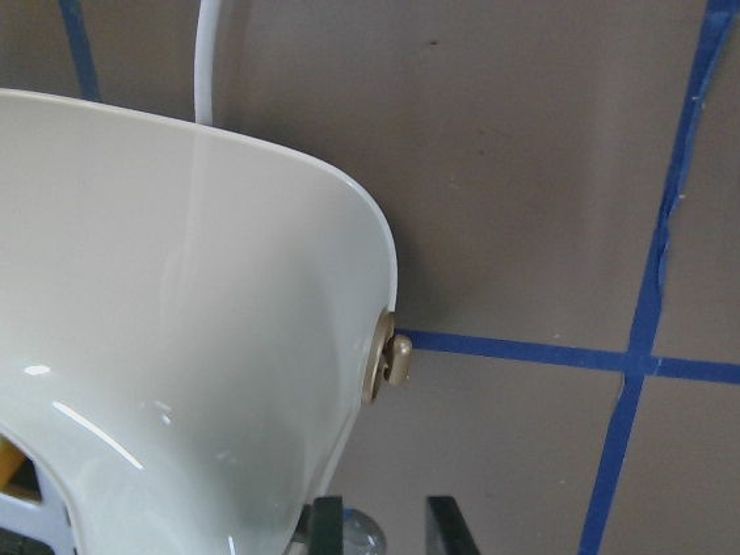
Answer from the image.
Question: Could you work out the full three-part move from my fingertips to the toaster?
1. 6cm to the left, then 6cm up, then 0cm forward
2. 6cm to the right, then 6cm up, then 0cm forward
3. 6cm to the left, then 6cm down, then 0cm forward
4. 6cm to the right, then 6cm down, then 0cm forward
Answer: 1.

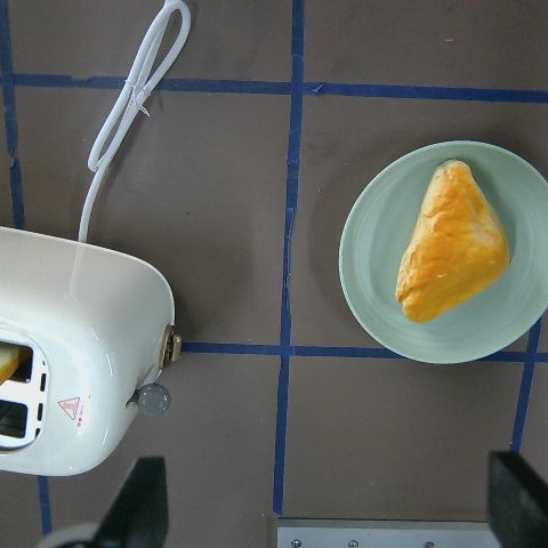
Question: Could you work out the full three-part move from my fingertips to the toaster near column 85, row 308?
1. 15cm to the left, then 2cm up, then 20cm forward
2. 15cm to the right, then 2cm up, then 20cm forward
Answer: 1.

